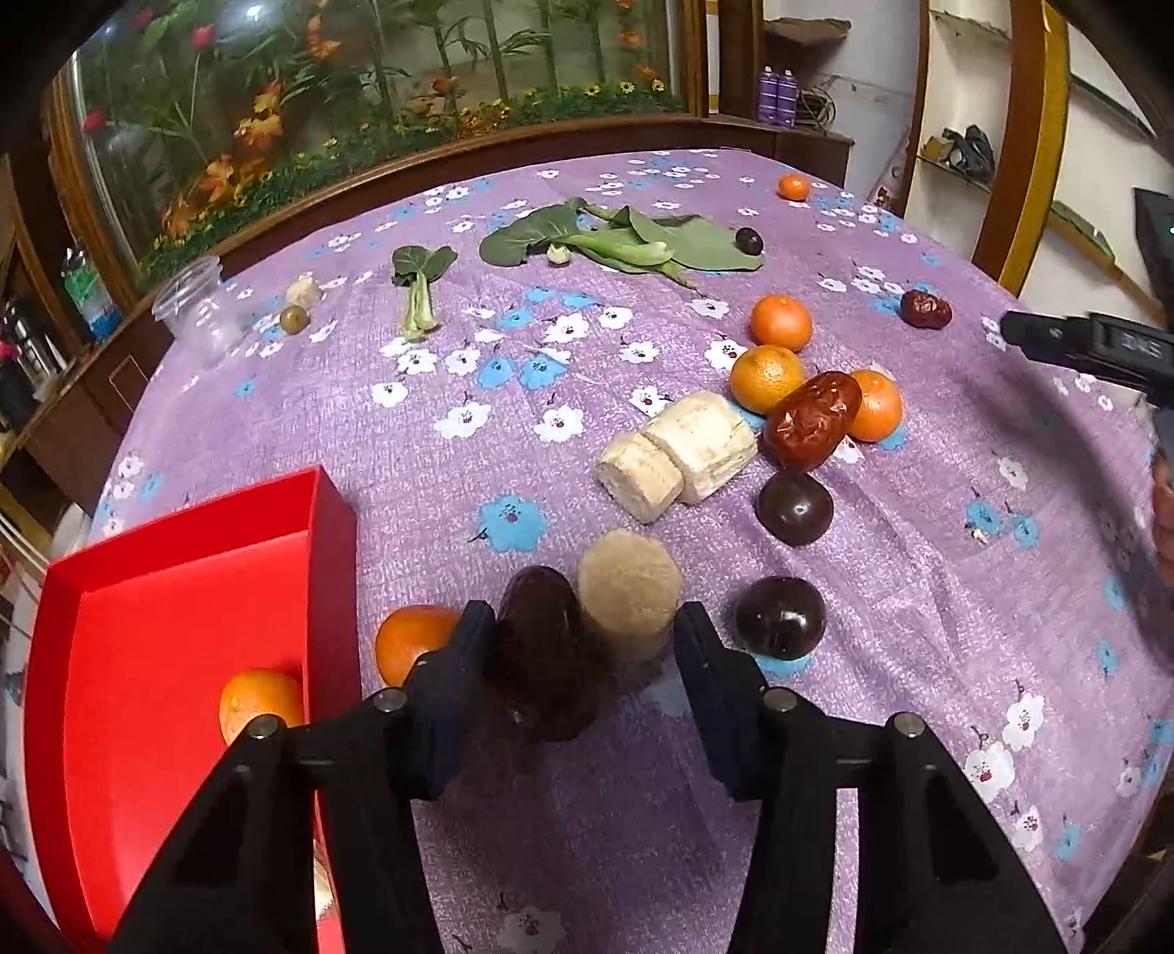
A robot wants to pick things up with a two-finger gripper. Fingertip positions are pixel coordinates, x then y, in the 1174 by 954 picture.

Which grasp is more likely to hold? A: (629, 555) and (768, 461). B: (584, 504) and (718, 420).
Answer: B

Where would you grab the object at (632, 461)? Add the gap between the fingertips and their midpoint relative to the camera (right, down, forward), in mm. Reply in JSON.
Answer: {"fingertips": [[635, 424], [743, 528]], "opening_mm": 62, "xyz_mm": [37, -8, 164]}

